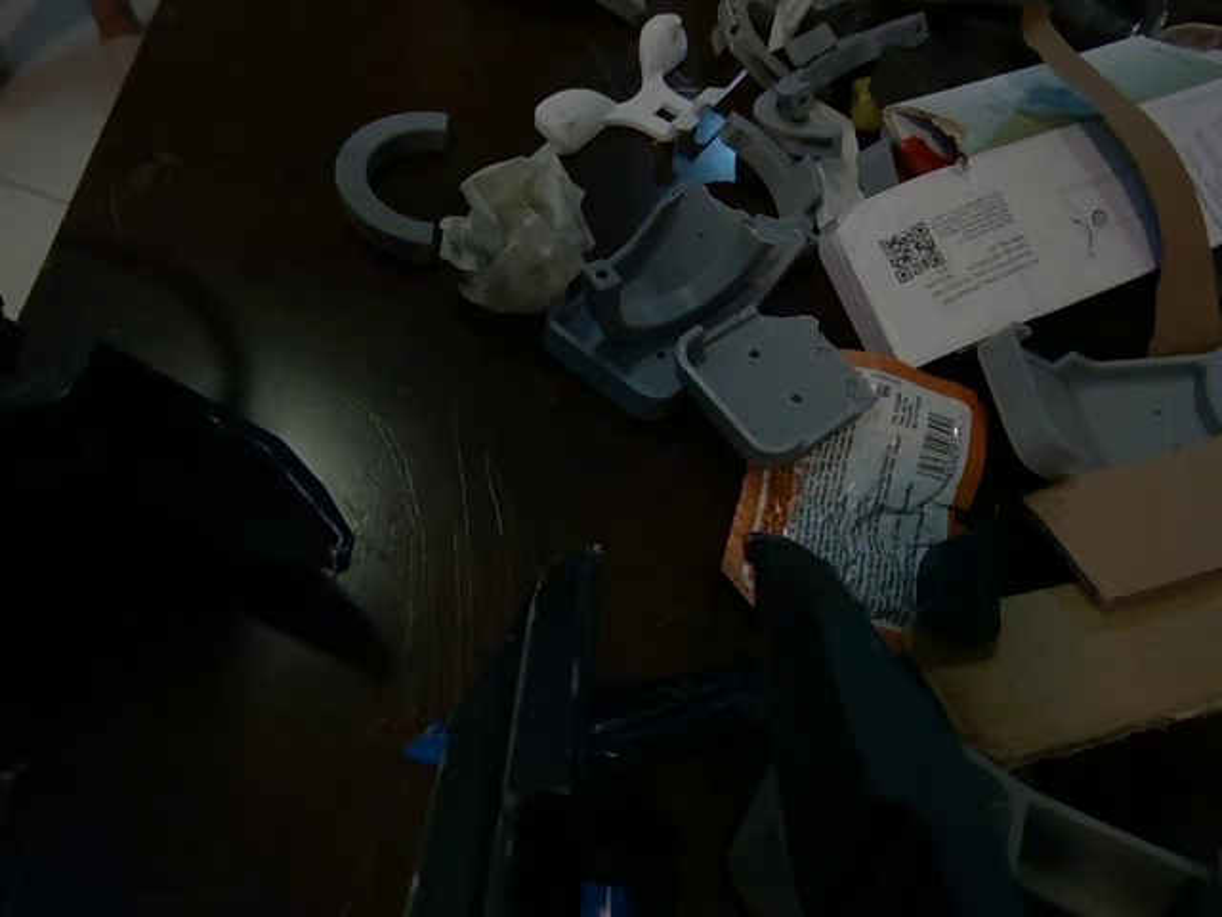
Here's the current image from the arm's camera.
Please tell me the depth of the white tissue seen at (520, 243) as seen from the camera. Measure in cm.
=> About 21.6 cm from the camera.
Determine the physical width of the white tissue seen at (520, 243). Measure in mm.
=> Probably around 40 mm.
